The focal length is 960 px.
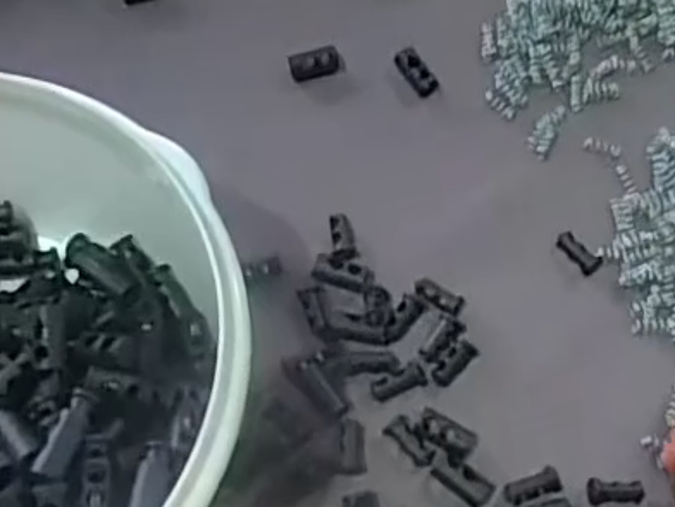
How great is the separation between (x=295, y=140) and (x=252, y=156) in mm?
17

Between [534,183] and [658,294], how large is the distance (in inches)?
2.29

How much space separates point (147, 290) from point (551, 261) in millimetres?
138

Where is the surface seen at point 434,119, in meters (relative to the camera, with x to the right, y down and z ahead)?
(0.036, -0.049, 0.354)

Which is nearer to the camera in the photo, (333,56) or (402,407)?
(402,407)

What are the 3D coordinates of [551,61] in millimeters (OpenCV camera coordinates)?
(82, -73, 365)

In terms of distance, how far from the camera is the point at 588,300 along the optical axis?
0.327 metres

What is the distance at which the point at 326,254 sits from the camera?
1.066 feet

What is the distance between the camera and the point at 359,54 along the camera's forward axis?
0.366m

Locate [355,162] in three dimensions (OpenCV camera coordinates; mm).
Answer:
(7, -33, 346)

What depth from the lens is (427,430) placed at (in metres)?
0.305

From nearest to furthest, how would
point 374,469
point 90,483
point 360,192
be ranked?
point 90,483
point 374,469
point 360,192

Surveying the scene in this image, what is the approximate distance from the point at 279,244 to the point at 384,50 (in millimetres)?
92

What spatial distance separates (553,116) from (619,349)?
91mm

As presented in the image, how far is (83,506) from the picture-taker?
0.239 m

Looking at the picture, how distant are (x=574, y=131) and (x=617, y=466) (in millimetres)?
124

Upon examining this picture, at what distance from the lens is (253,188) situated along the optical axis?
33.9 cm

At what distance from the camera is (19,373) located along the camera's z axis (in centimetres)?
26.7

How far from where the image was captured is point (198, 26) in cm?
36.8

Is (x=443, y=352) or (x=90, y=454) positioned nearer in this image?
(x=90, y=454)

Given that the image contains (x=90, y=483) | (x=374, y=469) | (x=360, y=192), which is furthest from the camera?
(x=360, y=192)

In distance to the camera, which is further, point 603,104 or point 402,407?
point 603,104

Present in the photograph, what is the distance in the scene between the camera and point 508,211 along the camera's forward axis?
1.114ft
